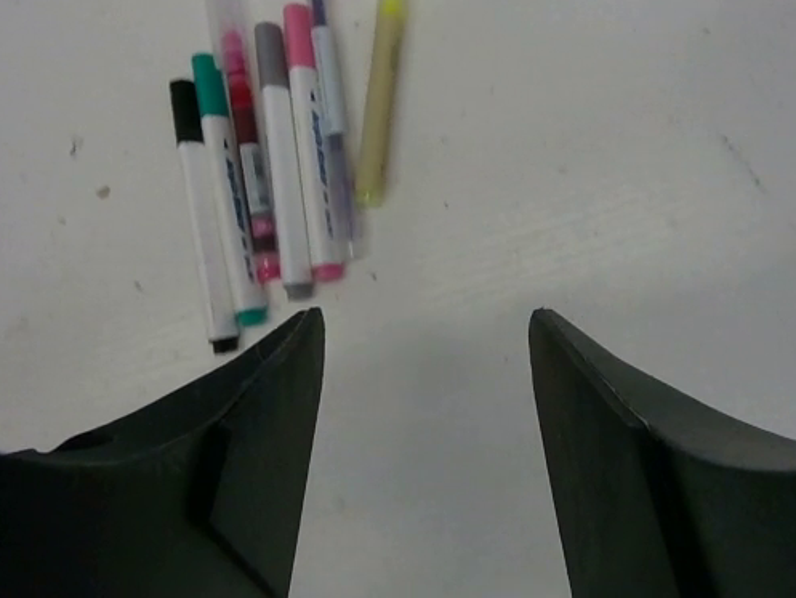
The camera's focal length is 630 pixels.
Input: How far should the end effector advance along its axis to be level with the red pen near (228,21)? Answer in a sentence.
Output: Along the gripper's pointing direction, the red pen near (228,21) lies ahead of the fingertips by 6.8 in.
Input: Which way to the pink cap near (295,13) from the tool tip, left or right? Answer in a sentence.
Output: With the gripper as reference, the pink cap near (295,13) sits to the left.
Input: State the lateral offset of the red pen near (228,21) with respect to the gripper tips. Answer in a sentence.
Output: The arm's lateral step to align the jaws with the red pen near (228,21) is 3.6 in left.
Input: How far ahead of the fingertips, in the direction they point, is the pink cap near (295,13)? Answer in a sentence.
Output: Along the gripper's pointing direction, the pink cap near (295,13) lies ahead of the fingertips by 6.5 in.
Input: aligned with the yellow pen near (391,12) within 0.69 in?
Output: no
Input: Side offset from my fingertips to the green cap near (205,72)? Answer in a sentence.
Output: Relative to the jaws, the side-to-side position of the green cap near (205,72) is 3.9 in left.
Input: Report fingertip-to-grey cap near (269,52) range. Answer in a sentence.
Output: The gap from the gripper tips to the grey cap near (269,52) is around 6.7 in.
